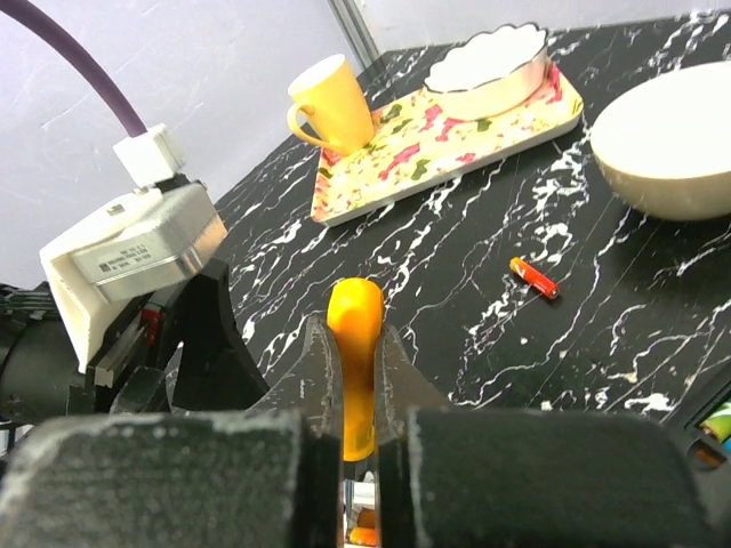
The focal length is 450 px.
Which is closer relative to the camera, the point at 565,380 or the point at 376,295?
the point at 376,295

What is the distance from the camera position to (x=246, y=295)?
488 millimetres

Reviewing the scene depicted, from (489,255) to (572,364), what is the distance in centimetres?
11.9

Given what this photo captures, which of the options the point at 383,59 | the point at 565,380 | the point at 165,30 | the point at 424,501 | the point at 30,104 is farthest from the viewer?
the point at 383,59

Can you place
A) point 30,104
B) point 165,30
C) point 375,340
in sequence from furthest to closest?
point 165,30 > point 30,104 > point 375,340

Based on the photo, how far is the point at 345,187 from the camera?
1.764 ft

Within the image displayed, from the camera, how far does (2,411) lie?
18.5 cm

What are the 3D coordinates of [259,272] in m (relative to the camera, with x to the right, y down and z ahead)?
(-0.124, -0.008, 0.506)

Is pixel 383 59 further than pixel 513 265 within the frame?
Yes

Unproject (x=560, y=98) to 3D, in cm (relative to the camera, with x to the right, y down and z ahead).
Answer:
(19.4, -18.4, 45.3)

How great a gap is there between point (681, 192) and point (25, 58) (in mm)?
709

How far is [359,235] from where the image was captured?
0.47 m

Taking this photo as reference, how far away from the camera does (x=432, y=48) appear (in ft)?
2.36

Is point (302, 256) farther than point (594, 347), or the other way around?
point (302, 256)

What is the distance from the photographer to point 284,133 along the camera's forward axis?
77.4 centimetres

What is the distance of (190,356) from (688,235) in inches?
12.63

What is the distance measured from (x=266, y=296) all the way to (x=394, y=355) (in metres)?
0.38

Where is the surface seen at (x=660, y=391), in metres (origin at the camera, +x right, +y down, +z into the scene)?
(0.157, 0.060, 0.238)

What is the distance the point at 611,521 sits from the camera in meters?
0.03

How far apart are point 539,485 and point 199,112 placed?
761 millimetres

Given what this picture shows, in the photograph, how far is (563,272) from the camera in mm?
317

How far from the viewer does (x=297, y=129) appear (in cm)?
52.7

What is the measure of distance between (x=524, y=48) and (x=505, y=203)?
0.704ft
